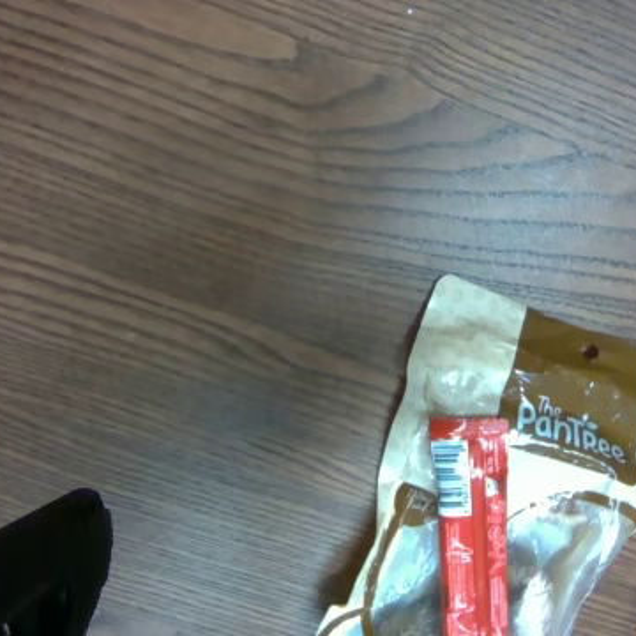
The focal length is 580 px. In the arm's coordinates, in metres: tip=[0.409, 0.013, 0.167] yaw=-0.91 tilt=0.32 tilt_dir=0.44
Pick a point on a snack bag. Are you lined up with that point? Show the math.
Snack bag: pixel (608, 412)
Where the gripper would land: (375, 341)
Offset right in the image: about 0.104 m
Offset up in the image: about -0.029 m
Image right, in the arm's axes = (cos(yaw), sin(yaw)) = (cos(-0.91), sin(-0.91)) = (0.614, -0.790)
Image up, in the arm's axes = (-sin(yaw), cos(yaw)) = (0.790, 0.614)
Move = offset right * image right + offset up * image up = 0.104 * (0.614, -0.790) + (-0.029) * (0.790, 0.614) = (0.041, -0.100) m
New position = tip + move = (0.409, 0.013) + (0.041, -0.100) = (0.450, -0.087) m
Length of the move = sqrt(0.041^2 + (-0.100)^2) = 0.108 m
Lined up (within 0.02 m)? 0.108 >= 0.02, so no
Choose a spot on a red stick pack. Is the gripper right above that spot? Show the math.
Red stick pack: pixel (467, 439)
Where the gripper would land: (375, 341)
Offset right in the image: about 0.039 m
Offset up in the image: about -0.036 m
Image right, in the arm's axes = (cos(yaw), sin(yaw)) = (cos(-0.91), sin(-0.91)) = (0.614, -0.790)
Image up, in the arm's axes = (-sin(yaw), cos(yaw)) = (0.790, 0.614)
Move = offset right * image right + offset up * image up = 0.039 * (0.614, -0.790) + (-0.036) * (0.790, 0.614) = (-0.004, -0.053) m
New position = tip + move = (0.409, 0.013) + (-0.004, -0.053) = (0.405, -0.040) m
Length of the move = sqrt((-0.004)^2 + (-0.053)^2) = 0.053 m
Lined up (within 0.02 m)? 0.053 >= 0.02, so no
